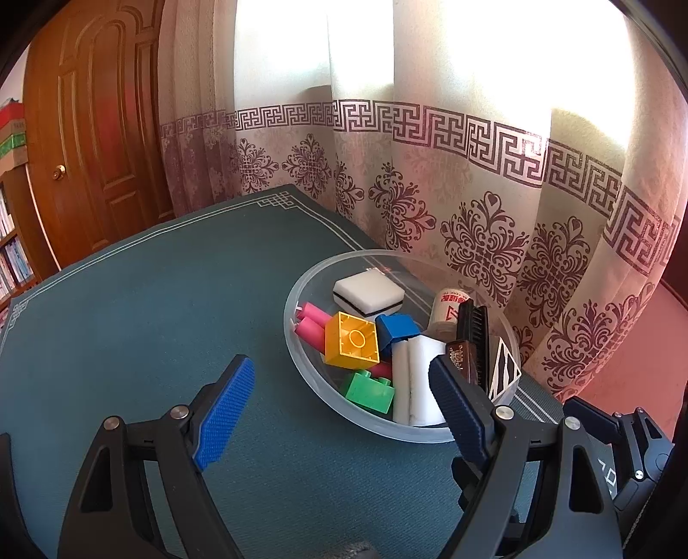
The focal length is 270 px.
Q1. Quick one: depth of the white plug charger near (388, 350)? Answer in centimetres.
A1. not in this picture

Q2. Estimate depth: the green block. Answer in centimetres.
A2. approx. 16.7cm

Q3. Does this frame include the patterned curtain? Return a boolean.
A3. true

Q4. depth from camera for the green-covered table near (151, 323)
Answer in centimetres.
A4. approx. 25.5cm

